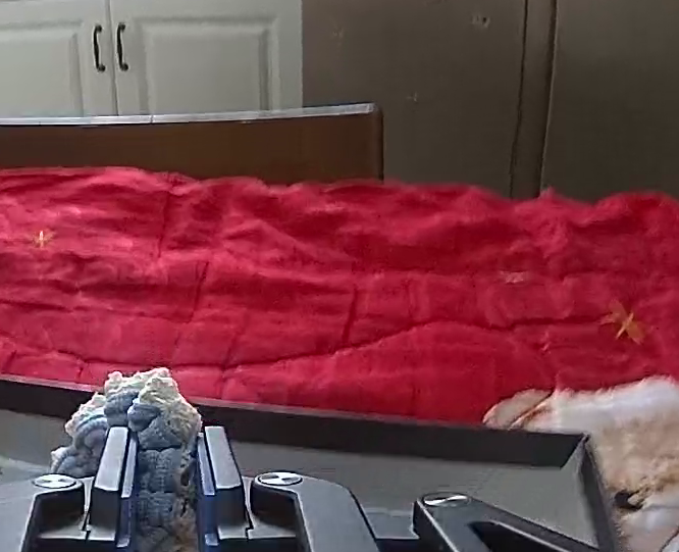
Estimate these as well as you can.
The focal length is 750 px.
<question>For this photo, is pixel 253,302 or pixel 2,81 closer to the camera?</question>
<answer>Pixel 253,302 is nearer the lens.</answer>
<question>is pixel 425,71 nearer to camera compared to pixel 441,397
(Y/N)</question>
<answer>N</answer>
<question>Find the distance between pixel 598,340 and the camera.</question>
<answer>37.5 centimeters, roughly.</answer>
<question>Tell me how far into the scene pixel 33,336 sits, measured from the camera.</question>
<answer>I'd say 36.0 centimeters.</answer>
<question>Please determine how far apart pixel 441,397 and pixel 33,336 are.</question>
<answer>Estimated: 20.3 centimeters.</answer>
